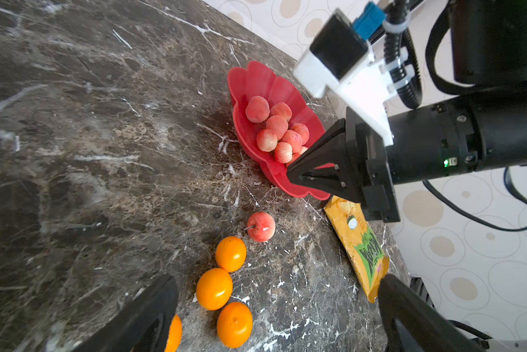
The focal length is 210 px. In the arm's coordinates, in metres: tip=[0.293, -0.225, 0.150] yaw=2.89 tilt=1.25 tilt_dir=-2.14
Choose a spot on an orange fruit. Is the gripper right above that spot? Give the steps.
Orange fruit: pixel (235, 318)
Going straight down, the gripper lands at: (164, 311)
Error right in the picture ~ 0.054 m
Error up in the picture ~ -0.005 m
Picture right, in the arm's axes = (cos(yaw), sin(yaw)) = (cos(2.89), sin(2.89)) = (-0.969, 0.249)
Picture up, in the arm's axes = (-sin(yaw), cos(yaw)) = (-0.249, -0.969)
Move = error right * picture right + error up * picture up = 0.054 * (-0.969, 0.249) + (-0.005) * (-0.249, -0.969) = (-0.051, 0.018) m
New position = tip + move = (0.293, -0.225) + (-0.051, 0.018) = (0.242, -0.207) m
Distance to move = sqrt((-0.051)**2 + 0.018**2) = 0.054 m
Lined up (within 0.02 m)? 0.054 >= 0.02, so no
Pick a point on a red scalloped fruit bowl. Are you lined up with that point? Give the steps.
Red scalloped fruit bowl: pixel (253, 81)
Going straight down, the gripper lands at: (164, 311)
Error right in the picture ~ 0.038 m
Error up in the picture ~ 0.324 m
Picture right, in the arm's axes = (cos(yaw), sin(yaw)) = (cos(2.89), sin(2.89)) = (-0.969, 0.249)
Picture up, in the arm's axes = (-sin(yaw), cos(yaw)) = (-0.249, -0.969)
Move = error right * picture right + error up * picture up = 0.038 * (-0.969, 0.249) + 0.324 * (-0.249, -0.969) = (-0.117, -0.304) m
New position = tip + move = (0.293, -0.225) + (-0.117, -0.304) = (0.176, -0.529) m
Distance to move = sqrt((-0.117)**2 + (-0.304)**2) = 0.326 m
Lined up (within 0.02 m)? 0.326 >= 0.02, so no
